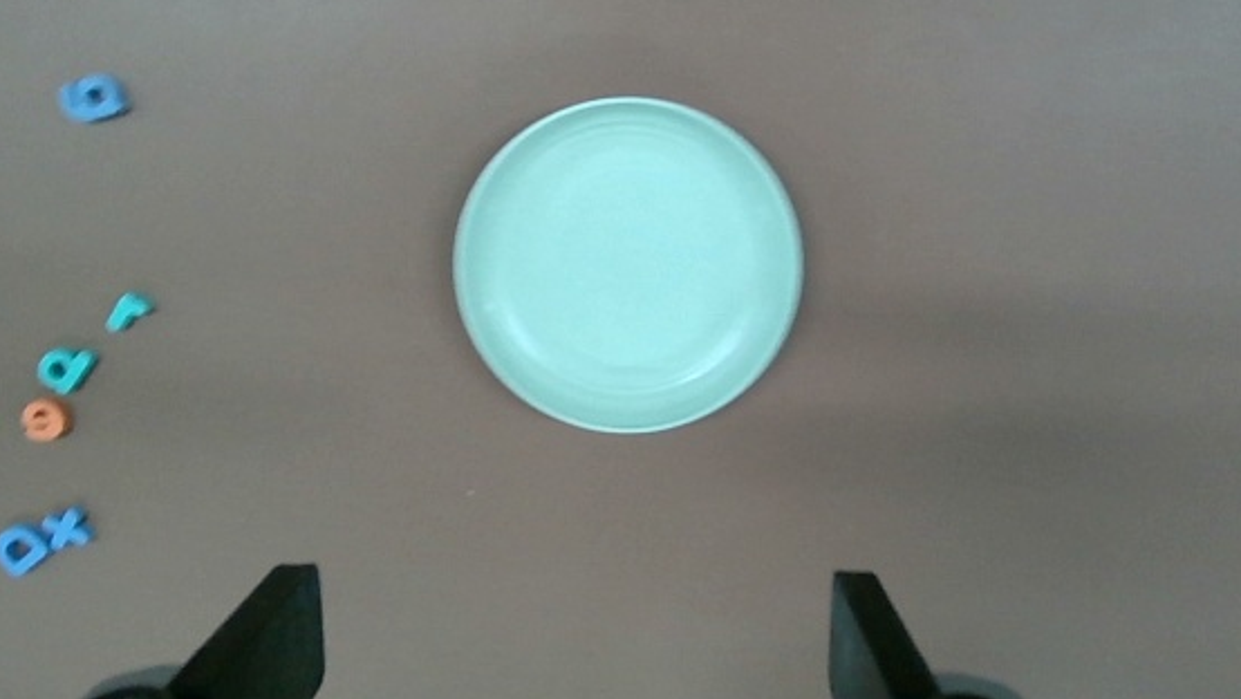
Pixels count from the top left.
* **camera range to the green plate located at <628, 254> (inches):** 20.5
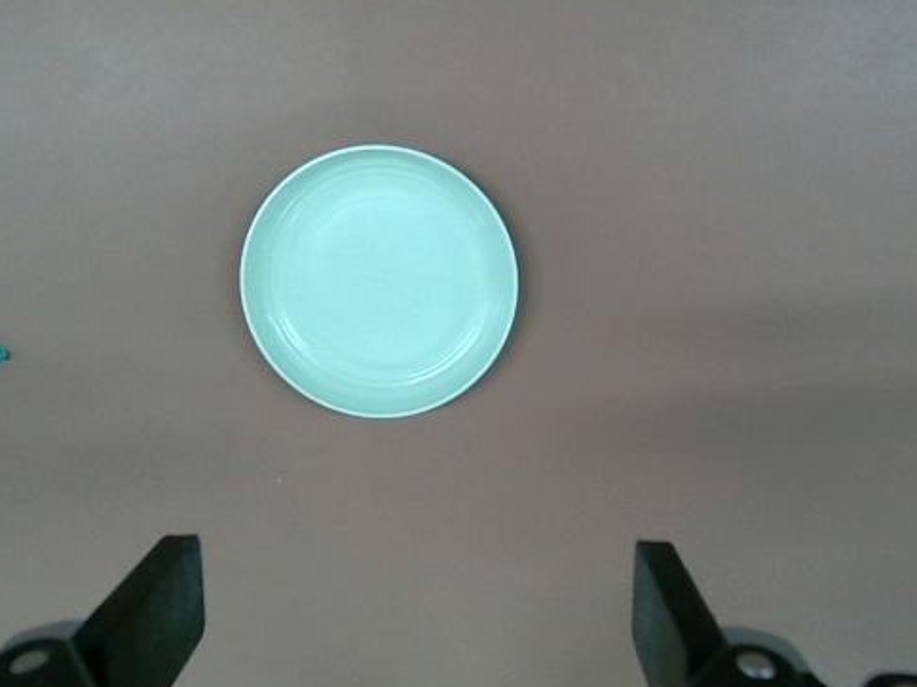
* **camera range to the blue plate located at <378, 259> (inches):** 21.4
